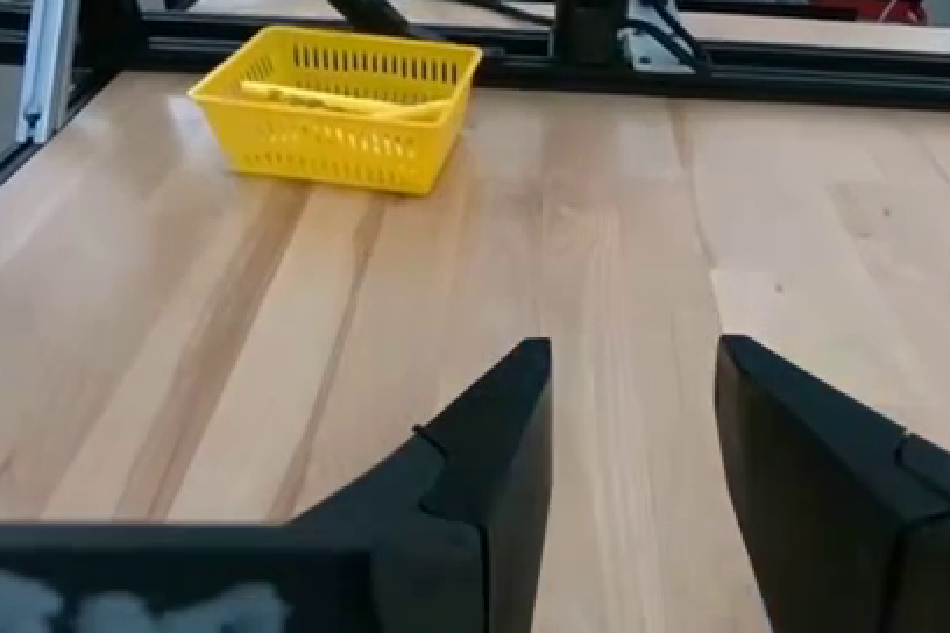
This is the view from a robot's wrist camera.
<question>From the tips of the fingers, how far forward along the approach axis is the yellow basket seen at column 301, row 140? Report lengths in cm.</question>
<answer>33.9 cm along the approach axis.</answer>
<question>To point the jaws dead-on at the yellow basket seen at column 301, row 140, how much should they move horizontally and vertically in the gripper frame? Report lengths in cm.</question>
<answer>It's 16.6 cm to the left and 4.7 cm down in the gripper's frame.</answer>
